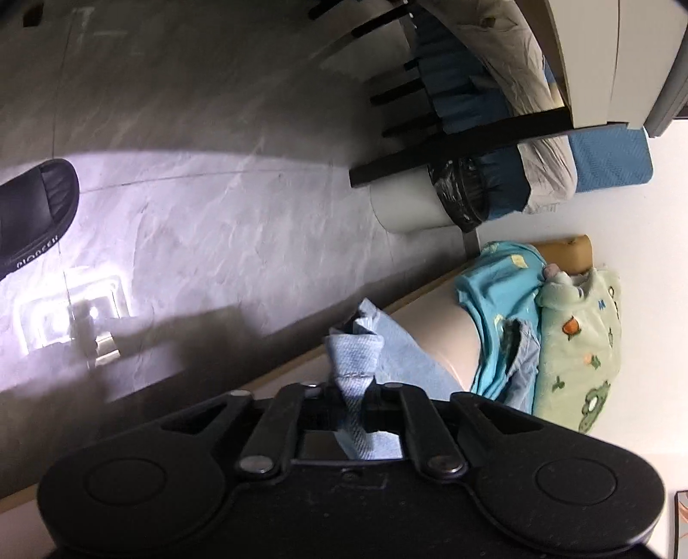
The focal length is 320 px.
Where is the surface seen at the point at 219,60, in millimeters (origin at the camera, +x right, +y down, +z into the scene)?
(-281, -495, 501)

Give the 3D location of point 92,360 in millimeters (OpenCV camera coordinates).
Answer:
(-376, 97, 344)

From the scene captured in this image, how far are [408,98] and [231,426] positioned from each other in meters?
1.27

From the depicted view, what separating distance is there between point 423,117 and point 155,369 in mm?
925

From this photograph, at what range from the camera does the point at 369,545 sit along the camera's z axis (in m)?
0.04

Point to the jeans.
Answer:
(355,357)

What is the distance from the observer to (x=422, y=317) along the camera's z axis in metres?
0.43

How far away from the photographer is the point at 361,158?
2.721 ft

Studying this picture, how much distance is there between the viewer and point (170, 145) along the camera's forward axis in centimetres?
44.7

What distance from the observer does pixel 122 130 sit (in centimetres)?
37.7

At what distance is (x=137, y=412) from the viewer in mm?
390

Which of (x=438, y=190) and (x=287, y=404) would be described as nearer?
(x=287, y=404)

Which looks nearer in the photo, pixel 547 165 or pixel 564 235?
pixel 547 165

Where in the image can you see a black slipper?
(35,215)

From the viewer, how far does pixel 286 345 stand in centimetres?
62.6

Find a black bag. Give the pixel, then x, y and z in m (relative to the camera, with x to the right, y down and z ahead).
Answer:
(456, 198), at (0.244, -0.222, 0.695)

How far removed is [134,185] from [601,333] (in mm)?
1100

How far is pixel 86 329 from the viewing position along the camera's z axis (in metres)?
0.34

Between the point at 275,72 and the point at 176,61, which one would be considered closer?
the point at 176,61

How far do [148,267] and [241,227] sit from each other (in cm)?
19.2

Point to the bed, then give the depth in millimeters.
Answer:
(439, 336), 382 millimeters
